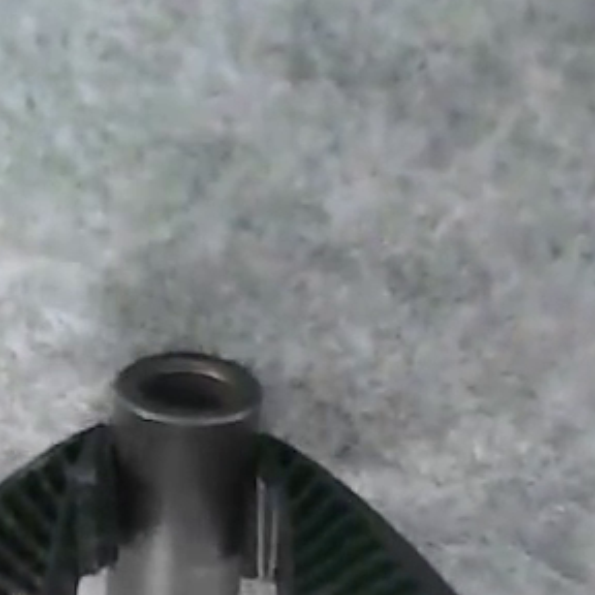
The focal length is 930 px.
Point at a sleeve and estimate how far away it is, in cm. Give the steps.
Pixel: (182, 416)
Edges: (112, 495), (250, 506)
Apparent size = √((250 - 112)² + (506 - 495)²) = 138 px
True size ≈ 1.7 cm
Distance = focal length × true size / apparent size = 930 × 1.7 / 138 = 11.5 cm
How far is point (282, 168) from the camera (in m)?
0.109
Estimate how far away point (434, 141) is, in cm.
10.8
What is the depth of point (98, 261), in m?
0.115
